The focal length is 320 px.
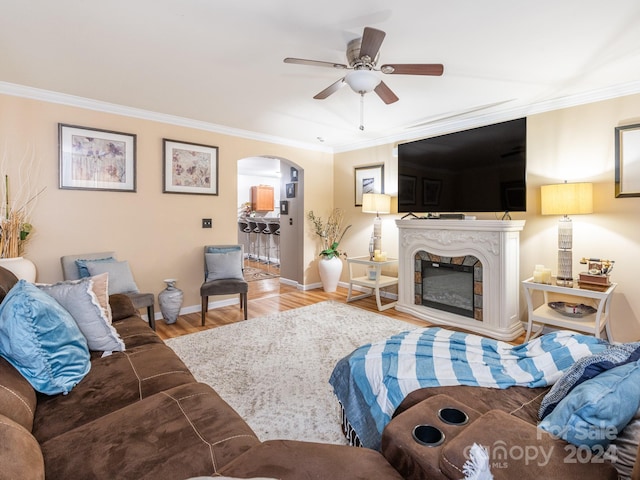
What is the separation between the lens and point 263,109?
3.65m

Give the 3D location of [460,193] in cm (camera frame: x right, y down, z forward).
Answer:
(171, -57, 388)

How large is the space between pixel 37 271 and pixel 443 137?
187 inches

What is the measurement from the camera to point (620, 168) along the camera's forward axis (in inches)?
117

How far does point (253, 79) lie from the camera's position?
9.46 feet

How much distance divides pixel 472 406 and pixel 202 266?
3.77 metres

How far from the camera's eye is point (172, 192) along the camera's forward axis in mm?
4027

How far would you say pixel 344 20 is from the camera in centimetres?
204

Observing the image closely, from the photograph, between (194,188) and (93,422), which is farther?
(194,188)

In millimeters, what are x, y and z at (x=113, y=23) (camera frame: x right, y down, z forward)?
(-1334, -1399, 2059)

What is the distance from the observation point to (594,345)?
164cm

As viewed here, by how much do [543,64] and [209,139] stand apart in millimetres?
3732

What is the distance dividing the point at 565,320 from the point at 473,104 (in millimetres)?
2362

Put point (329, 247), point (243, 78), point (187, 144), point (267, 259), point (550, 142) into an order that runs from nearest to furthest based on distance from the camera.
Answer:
point (243, 78), point (550, 142), point (187, 144), point (329, 247), point (267, 259)

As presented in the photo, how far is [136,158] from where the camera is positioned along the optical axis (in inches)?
147

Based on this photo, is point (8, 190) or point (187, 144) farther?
point (187, 144)

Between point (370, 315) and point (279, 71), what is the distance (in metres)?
2.93

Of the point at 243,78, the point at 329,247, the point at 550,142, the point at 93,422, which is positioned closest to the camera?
the point at 93,422

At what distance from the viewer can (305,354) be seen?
2.94m

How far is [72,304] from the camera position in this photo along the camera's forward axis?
5.87 ft

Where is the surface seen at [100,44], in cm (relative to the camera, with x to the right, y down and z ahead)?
(-159, -141, 230)

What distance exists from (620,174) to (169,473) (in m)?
4.04

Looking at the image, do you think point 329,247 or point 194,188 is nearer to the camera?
point 194,188
